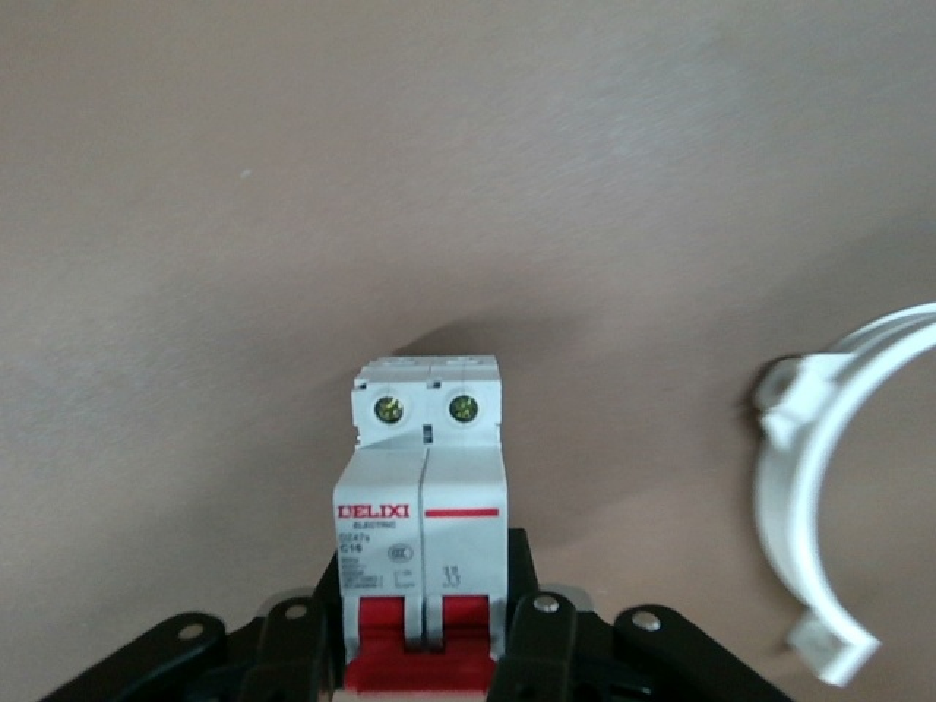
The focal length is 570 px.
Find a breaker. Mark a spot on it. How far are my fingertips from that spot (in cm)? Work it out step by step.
Where the fingertips would meet: pixel (434, 559), depth ≈ 16.4 cm
Breaker: pixel (420, 490), depth ≈ 11.9 cm
Forward = object depth - fingertip depth = 11.9 - 16.4 = -4.5 cm
Right of the fingertips ≈ 0.0 cm
Down from the fingertips ≈ -3.1 cm
Straight-line distance = √(forward² + right² + down²) = √((-4.5)² + 0.0² + (-3.1)²) = 5.5 cm
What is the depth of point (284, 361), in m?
0.180
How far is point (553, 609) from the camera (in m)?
0.114
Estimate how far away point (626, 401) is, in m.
0.185
